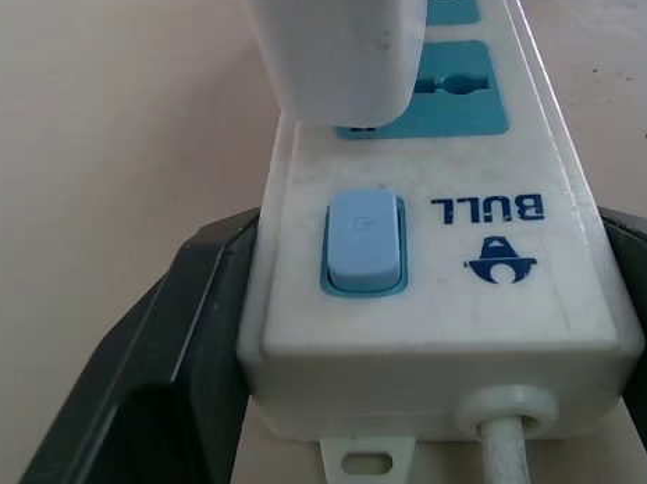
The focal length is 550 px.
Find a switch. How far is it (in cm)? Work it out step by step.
Position in the image: (362, 221)
Edges: (327, 241), (400, 241)
Size in the image = 400 − 327 = 73 px
Actual size ≈ 1.1 cm
Depth = focal length × actual size / size in the image = 550 × 1.1 / 73 = 8.3 cm
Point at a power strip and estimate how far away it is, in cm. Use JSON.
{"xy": [511, 321], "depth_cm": 7.5}
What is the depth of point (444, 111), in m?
0.108
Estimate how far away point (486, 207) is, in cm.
9.0
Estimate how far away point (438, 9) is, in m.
0.137
